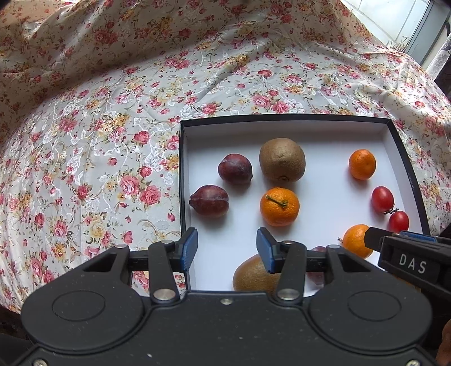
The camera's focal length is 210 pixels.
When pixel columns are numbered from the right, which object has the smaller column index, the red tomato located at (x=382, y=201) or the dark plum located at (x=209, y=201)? the red tomato
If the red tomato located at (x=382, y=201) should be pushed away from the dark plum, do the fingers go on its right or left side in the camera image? left
